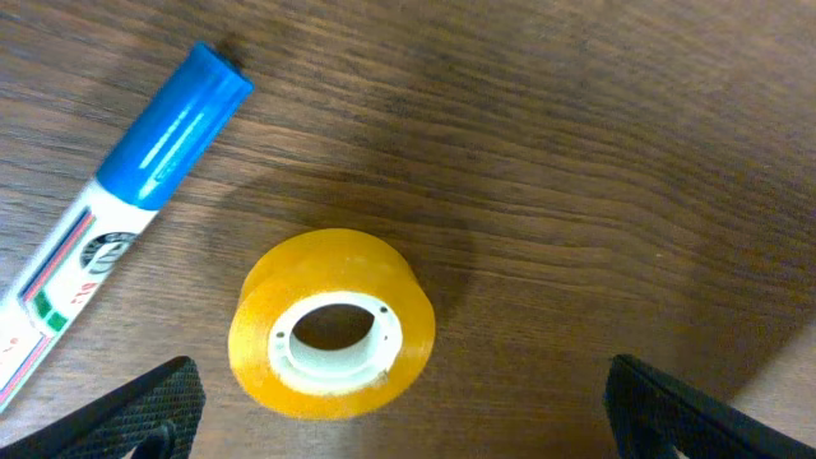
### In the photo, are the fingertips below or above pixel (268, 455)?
above

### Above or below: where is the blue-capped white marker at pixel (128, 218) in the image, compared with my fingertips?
above

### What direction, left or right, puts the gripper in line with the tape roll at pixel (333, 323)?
left

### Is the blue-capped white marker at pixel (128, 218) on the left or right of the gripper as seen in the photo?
left

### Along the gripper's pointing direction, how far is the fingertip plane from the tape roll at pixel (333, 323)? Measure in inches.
1.4

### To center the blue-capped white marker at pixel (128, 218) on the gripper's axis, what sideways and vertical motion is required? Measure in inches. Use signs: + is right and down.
-2.5, -1.3

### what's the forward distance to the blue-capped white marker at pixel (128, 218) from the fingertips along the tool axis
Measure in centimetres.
1.5

